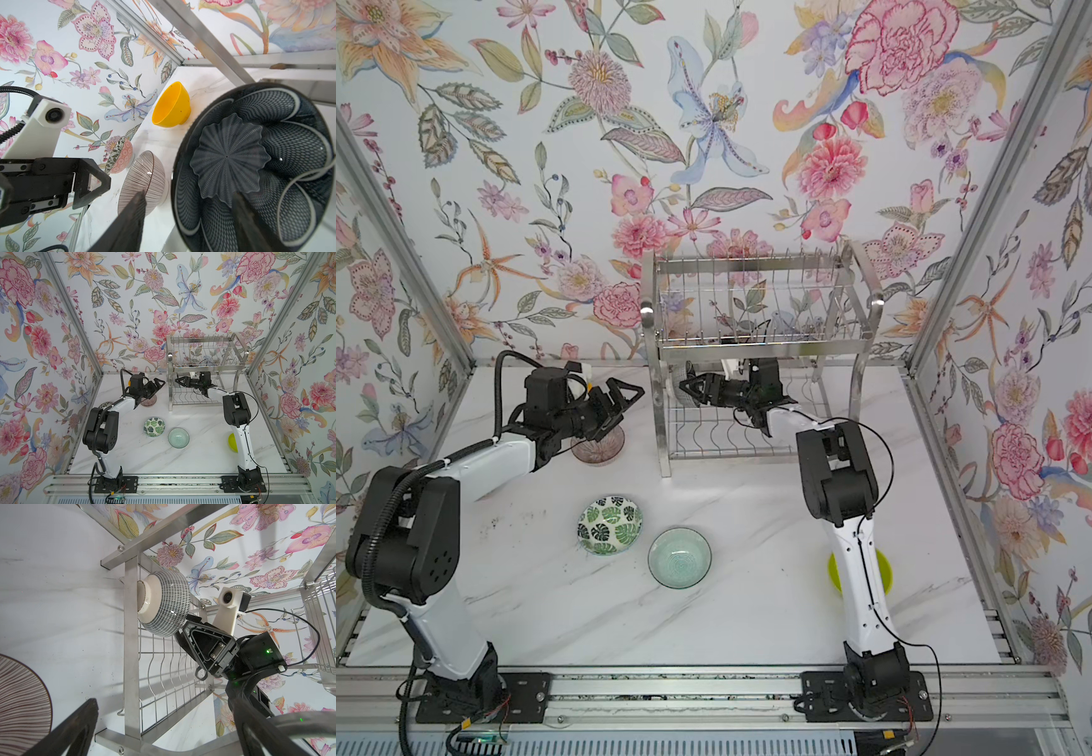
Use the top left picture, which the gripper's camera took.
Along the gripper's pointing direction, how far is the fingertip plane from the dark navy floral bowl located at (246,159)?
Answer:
0.045 m.
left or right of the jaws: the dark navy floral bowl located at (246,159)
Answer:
Right.
